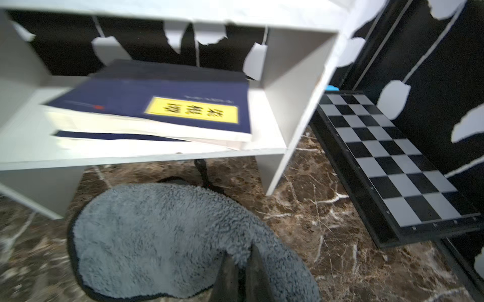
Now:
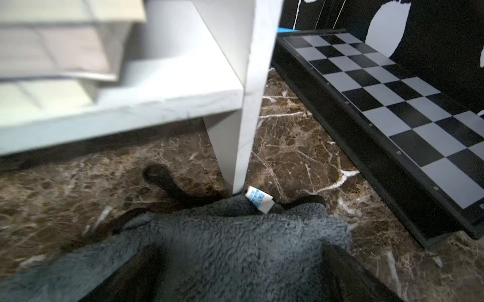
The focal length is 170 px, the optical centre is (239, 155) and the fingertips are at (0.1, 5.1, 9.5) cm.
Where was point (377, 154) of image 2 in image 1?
[360, 187]
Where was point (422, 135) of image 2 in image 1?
[392, 180]
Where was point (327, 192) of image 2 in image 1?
[323, 204]
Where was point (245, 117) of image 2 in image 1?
[286, 156]
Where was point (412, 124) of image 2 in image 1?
[388, 172]
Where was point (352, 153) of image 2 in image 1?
[346, 184]
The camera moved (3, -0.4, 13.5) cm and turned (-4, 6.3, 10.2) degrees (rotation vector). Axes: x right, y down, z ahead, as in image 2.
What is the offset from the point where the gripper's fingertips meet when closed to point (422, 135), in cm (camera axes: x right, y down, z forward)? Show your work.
In image 1: (392, 180)
Lens distortion: small
Without the rotation = (392, 180) rotated by (4, -6.3, -10.2) degrees = (362, 143)
Shift in x = 362 − 422 = -60 px
Pixels from centre = 362 − 239 = 123 px
Depth = (focal length × move right − pixels from centre × move ahead) / shift = (170 × 3 − 123 × 13.5) / (-60) = (510 − 1660.5) / (-60) = -1150.5 / (-60) = 19.2 cm
Right of the camera ≈ 20.8 cm
Down from the camera ≈ -2.1 cm
From the fingertips = (right, down, depth) − fingertips = (20.8, -2.1, 19.2) − (0.1, 5.1, 9.5) = (20.7, -7.2, 9.7) cm
Between the fingers? no
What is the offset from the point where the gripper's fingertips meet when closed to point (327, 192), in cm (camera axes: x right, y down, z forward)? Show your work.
In image 1: (323, 204)
Lens distortion: small
Without the rotation = (323, 204) rotated by (4, -6.3, -10.2) degrees = (306, 176)
Shift in x = 306 − 327 = -21 px
Pixels from centre = 306 − 239 = 67 px
Depth = (focal length × move right − pixels from centre × move ahead) / shift = (170 × 3 − 67 × 13.5) / (-21) = (510 − 904.5) / (-21) = -394.5 / (-21) = 18.8 cm
Right of the camera ≈ 9.7 cm
Down from the camera ≈ 3.8 cm
From the fingertips = (right, down, depth) − fingertips = (9.7, 3.8, 18.8) − (0.1, 5.1, 9.5) = (9.6, -1.3, 9.3) cm
Between the fingers? no
